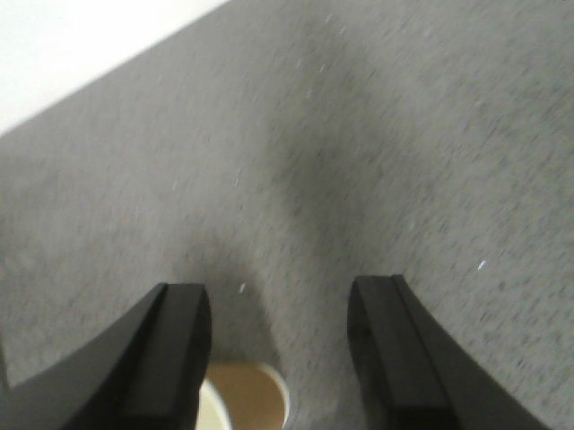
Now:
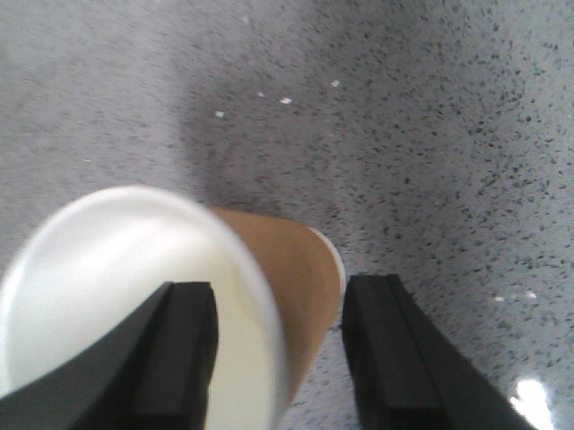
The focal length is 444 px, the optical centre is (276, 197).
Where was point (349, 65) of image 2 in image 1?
[275, 265]
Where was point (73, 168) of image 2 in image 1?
hidden
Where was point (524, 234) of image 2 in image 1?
hidden
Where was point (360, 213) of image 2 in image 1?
[290, 355]
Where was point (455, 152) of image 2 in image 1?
[336, 313]
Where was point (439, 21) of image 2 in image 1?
[319, 240]
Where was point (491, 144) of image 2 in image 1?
hidden
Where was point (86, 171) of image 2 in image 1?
hidden
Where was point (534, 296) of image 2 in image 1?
hidden
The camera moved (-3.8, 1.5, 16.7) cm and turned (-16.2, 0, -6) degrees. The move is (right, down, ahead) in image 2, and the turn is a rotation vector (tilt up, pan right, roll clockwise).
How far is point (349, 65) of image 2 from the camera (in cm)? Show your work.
In image 1: (275, 265)
Lens distortion: small
Without the rotation = (275, 265) rotated by (16.2, 0, 6) degrees = (275, 138)
Parallax in x = 275 − 349 = -74 px
Pixels from centre = 275 − 276 = -1 px
Depth = (focal length × move right − pixels from centre × move ahead) / parallax = (444 × (-3.8) − (-1) × 16.7) / (-74) = (-1687.2 − (-16.7)) / (-74) = -1670.5 / (-74) = 22.6 cm
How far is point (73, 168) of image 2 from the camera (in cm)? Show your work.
In image 1: hidden, so can't triangulate
Estimated depth ≈ 28.7 cm
